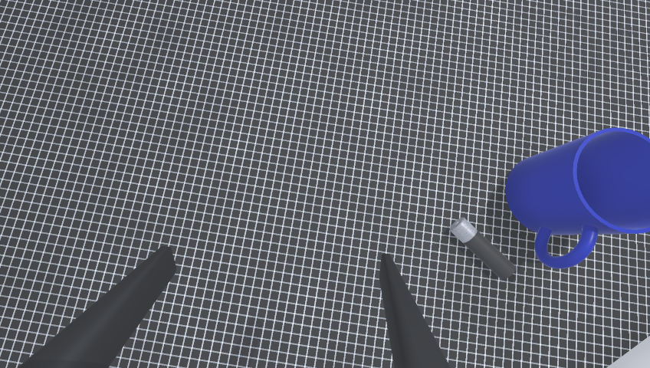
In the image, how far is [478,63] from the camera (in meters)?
0.339

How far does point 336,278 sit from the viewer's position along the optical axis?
0.961ft

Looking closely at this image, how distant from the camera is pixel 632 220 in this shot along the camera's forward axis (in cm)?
25.1

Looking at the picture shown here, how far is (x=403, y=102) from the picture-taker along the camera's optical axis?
328 mm

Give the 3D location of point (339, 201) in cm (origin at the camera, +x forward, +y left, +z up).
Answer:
(30.6, -1.5, -1.7)

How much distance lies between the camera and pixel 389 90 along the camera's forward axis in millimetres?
329

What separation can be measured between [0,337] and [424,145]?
43.5cm

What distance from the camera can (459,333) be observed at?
11.34 inches

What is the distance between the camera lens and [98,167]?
303 millimetres

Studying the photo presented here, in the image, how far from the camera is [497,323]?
291mm

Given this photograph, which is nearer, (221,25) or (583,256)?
(583,256)

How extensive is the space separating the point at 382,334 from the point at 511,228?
0.166 meters

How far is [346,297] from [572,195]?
204 mm

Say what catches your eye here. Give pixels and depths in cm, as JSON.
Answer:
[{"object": "mug", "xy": [601, 182], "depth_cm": 29.3}, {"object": "battery", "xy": [482, 248], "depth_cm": 28.5}]

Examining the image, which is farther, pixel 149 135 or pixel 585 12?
pixel 585 12

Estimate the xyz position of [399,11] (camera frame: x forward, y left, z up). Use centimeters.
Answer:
(34.7, -8.5, 19.6)

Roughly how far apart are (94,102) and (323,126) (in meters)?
0.238

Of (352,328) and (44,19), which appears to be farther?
(44,19)
